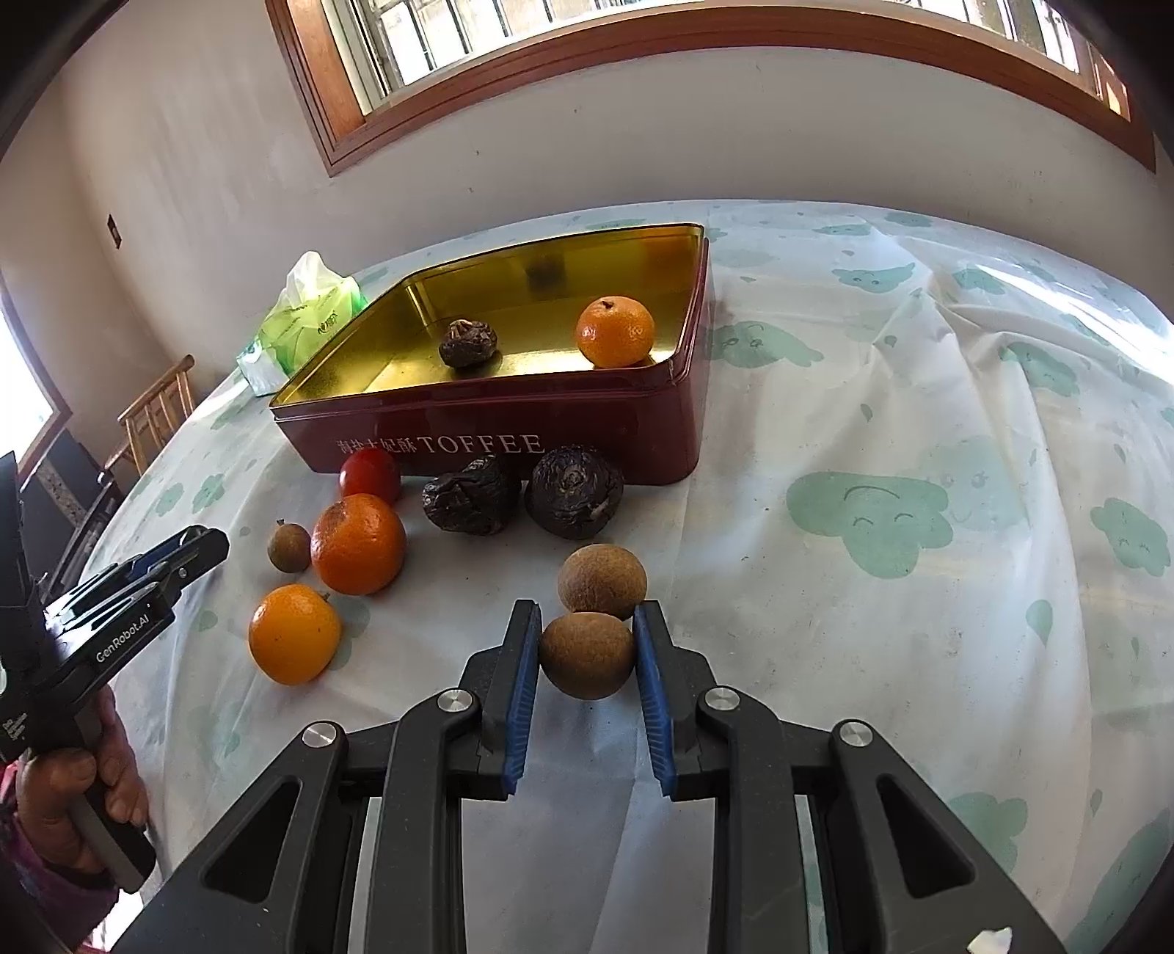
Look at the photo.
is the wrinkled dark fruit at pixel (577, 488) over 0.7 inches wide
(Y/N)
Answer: Y
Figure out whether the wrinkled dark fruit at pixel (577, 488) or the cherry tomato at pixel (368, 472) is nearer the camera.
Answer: the wrinkled dark fruit
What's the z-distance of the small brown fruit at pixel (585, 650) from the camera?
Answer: 10.5 centimeters
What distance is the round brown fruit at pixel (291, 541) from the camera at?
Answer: 17.8 centimeters
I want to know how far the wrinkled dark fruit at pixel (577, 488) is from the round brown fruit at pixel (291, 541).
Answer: 13.9 centimeters
